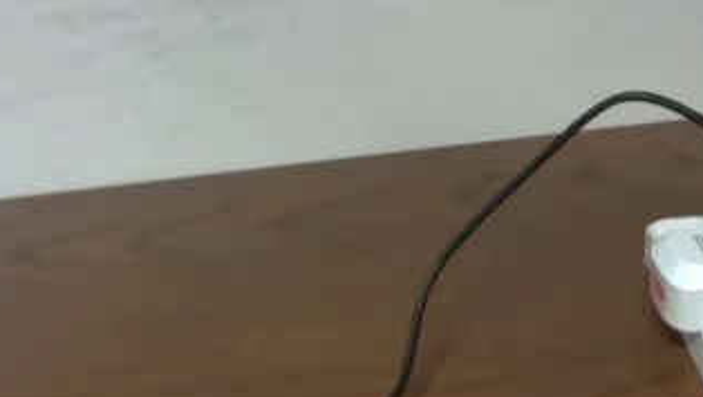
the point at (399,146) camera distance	25 inches
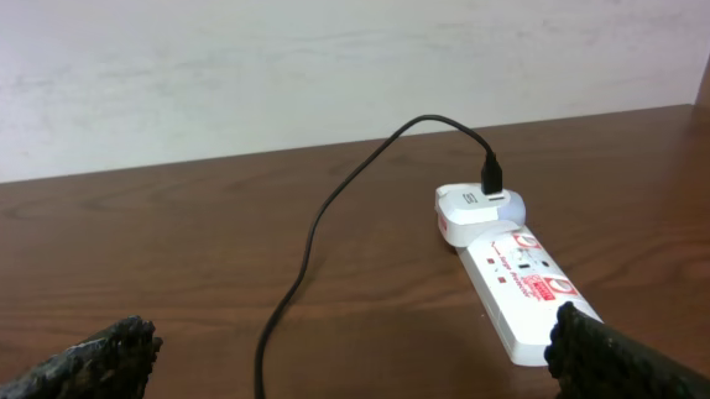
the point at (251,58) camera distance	22 inches
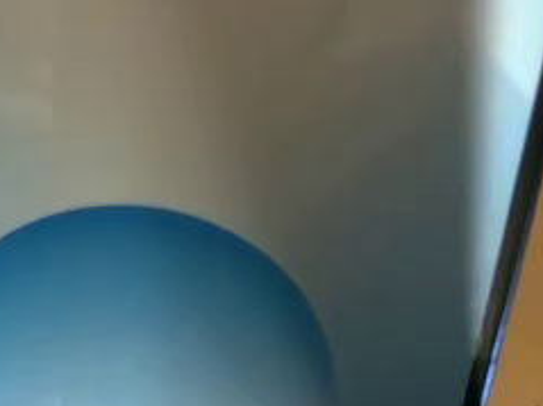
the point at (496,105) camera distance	3 inches
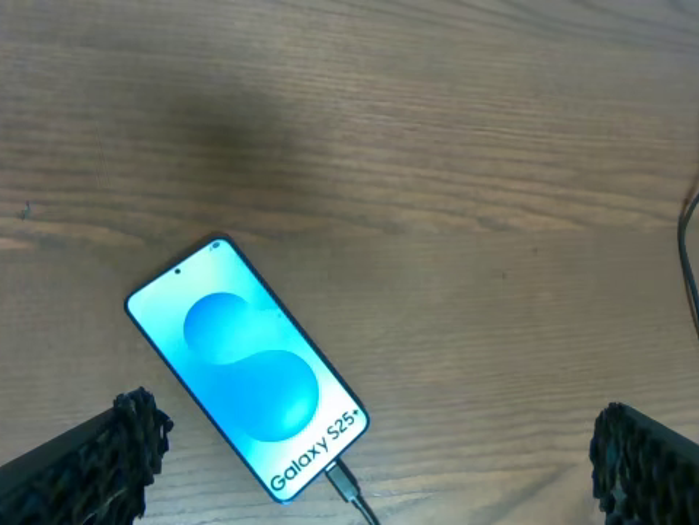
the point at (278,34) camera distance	15 inches
